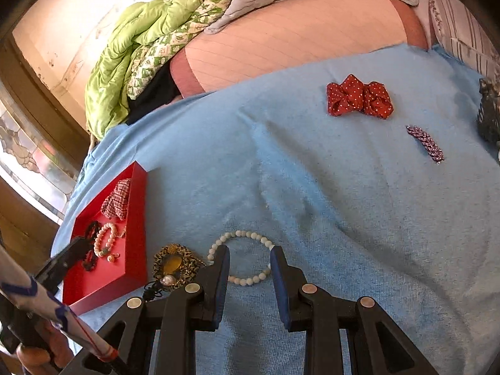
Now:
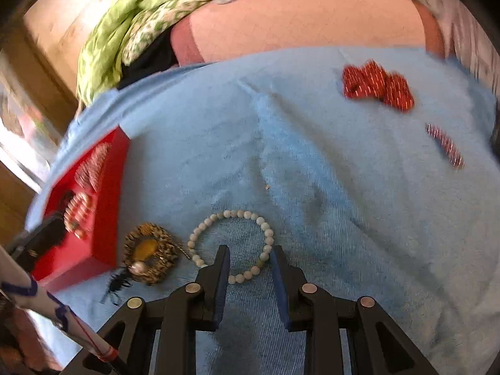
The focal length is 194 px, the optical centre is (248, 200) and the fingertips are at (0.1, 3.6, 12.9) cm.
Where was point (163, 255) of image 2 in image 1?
[188, 268]
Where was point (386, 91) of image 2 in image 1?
[365, 103]
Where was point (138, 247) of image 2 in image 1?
[166, 263]
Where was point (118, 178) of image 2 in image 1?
[141, 208]
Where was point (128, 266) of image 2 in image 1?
[158, 279]
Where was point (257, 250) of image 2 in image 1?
[262, 257]
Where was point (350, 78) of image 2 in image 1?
[332, 96]
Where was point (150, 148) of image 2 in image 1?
[165, 179]
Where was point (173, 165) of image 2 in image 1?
[187, 194]
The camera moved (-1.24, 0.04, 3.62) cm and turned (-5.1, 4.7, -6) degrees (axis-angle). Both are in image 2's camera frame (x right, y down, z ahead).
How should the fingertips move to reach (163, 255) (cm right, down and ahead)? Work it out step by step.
In image 1: (188, 268)
Lens distortion: too large to triangulate
Estimated depth ≈ 14.0 cm
Right of the camera ≈ -6.8 cm
Down from the camera ≈ 4.4 cm
From the fingertips = (right, down, depth) − fingertips = (-6.8, 4.4, 14.0) − (0.1, 3.6, 12.9) = (-6.9, 0.8, 1.1) cm
Between the fingers? no
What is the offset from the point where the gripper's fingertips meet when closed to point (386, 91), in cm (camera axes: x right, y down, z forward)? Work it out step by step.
In image 1: (365, 103)
Lens distortion: too large to triangulate
Estimated depth ≈ 14.9 cm
Right of the camera ≈ 15.4 cm
Down from the camera ≈ -12.2 cm
From the fingertips = (right, down, depth) − fingertips = (15.4, -12.2, 14.9) − (0.1, 3.6, 12.9) = (15.3, -15.8, 2.0) cm
Between the fingers? no
